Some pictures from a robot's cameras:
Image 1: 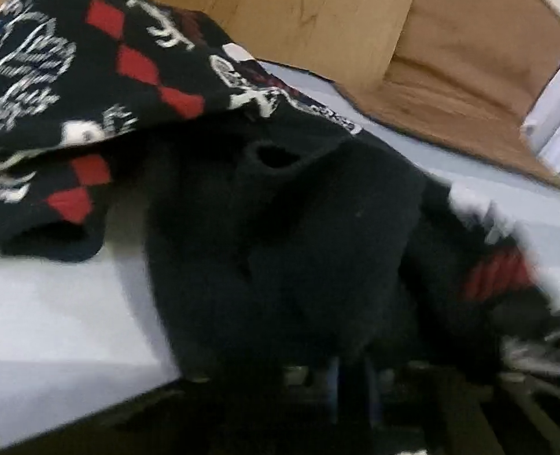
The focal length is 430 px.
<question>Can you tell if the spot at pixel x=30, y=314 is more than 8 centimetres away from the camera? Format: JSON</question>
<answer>{"result": true}</answer>
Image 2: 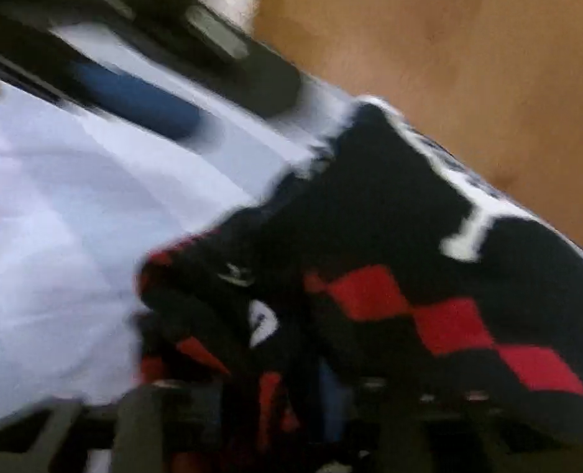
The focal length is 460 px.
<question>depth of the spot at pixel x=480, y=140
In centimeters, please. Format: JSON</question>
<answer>{"result_cm": 38.8}</answer>
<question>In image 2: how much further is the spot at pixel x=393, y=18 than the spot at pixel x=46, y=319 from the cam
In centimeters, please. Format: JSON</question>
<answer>{"result_cm": 21.0}</answer>
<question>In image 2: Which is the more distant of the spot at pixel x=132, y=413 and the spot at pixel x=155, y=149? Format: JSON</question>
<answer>{"result": "spot at pixel x=155, y=149"}</answer>
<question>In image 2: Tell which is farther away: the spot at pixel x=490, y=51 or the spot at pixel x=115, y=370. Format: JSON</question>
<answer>{"result": "spot at pixel x=490, y=51"}</answer>
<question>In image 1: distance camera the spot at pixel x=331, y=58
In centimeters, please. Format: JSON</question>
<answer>{"result_cm": 41.1}</answer>
